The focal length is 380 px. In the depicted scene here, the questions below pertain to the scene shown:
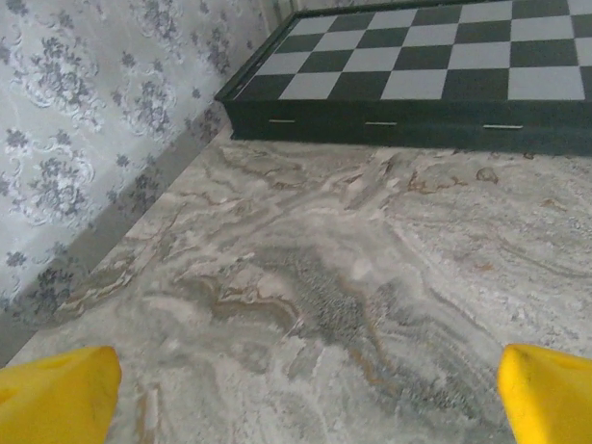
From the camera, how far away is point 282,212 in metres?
0.27

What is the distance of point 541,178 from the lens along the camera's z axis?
9.20 inches

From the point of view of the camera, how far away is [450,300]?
0.19 meters

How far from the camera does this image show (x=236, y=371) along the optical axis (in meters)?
0.19

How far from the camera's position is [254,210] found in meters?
0.27

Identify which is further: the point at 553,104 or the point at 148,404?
the point at 553,104

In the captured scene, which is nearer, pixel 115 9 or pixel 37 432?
pixel 37 432

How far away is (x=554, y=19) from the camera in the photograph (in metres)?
0.28

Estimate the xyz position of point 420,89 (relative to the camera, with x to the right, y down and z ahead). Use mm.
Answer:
(86, -92, 260)

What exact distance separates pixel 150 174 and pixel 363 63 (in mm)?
225

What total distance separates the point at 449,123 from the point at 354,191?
77 millimetres

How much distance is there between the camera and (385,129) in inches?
10.83

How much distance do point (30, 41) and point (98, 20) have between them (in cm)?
5.9

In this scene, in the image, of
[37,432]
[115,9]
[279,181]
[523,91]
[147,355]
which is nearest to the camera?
[37,432]

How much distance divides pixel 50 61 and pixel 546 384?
1.116 ft

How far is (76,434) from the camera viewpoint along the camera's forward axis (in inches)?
3.08

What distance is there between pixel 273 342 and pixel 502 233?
0.467 feet

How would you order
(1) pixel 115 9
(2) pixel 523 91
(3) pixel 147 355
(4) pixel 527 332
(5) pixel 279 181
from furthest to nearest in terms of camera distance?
(1) pixel 115 9 → (5) pixel 279 181 → (2) pixel 523 91 → (3) pixel 147 355 → (4) pixel 527 332

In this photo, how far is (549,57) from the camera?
252 millimetres

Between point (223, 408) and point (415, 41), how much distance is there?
0.993ft

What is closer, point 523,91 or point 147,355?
point 147,355

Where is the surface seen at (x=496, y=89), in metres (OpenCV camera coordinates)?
(0.129, -0.086, 0.241)

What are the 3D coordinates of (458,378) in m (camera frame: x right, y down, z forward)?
(0.073, 0.070, 0.166)
